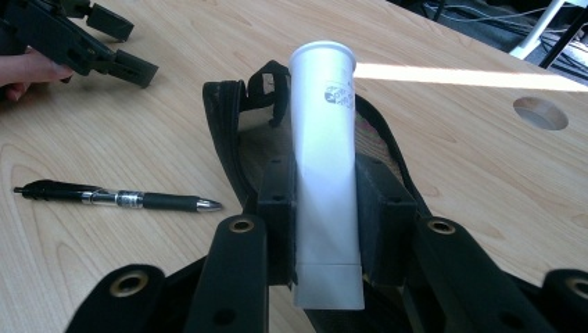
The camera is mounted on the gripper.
the surface at (115, 218)–the surface at (217, 200) distance	0.070 metres
the surface at (379, 255) camera range	0.079 metres
the surface at (107, 96) → the surface at (229, 172) length	0.203 metres
camera range to the surface at (229, 172)	0.162 metres
